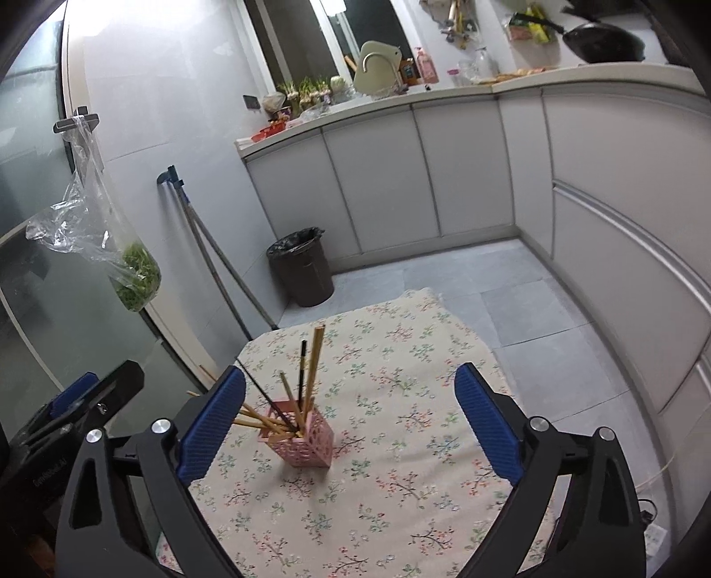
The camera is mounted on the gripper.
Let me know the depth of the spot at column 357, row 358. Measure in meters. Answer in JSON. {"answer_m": 0.548}
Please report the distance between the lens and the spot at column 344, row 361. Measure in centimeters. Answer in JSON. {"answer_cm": 54.8}
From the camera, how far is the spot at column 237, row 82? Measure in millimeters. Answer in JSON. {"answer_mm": 1112}
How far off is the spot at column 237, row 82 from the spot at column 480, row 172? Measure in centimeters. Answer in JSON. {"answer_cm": 140.3}
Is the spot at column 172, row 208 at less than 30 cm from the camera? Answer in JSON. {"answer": false}
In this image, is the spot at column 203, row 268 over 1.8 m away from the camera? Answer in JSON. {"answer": false}
